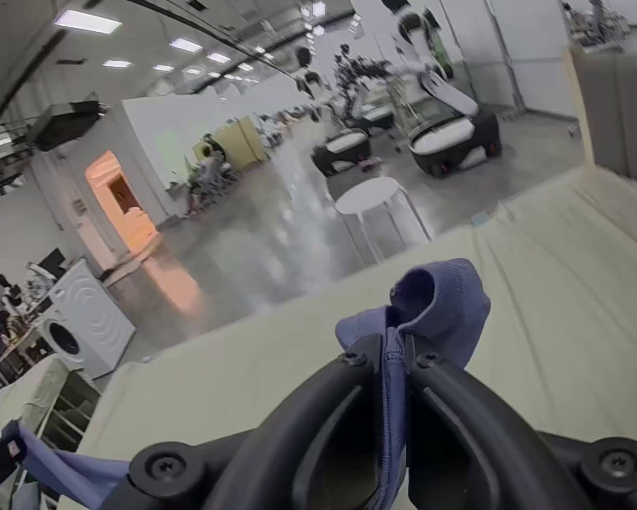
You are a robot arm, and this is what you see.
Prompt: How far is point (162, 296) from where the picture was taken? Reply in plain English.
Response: Point (162, 296) is at a depth of 328.1 centimeters.

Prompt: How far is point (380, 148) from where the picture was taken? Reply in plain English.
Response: Point (380, 148) is at a depth of 377.1 centimeters.

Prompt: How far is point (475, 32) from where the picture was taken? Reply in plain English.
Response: Point (475, 32) is at a depth of 248.0 centimeters.

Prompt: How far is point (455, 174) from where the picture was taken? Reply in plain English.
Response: Point (455, 174) is at a depth of 215.1 centimeters.

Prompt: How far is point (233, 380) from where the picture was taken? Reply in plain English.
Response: Point (233, 380) is at a depth of 77.9 centimeters.

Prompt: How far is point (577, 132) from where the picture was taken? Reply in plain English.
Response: Point (577, 132) is at a depth of 166.3 centimeters.

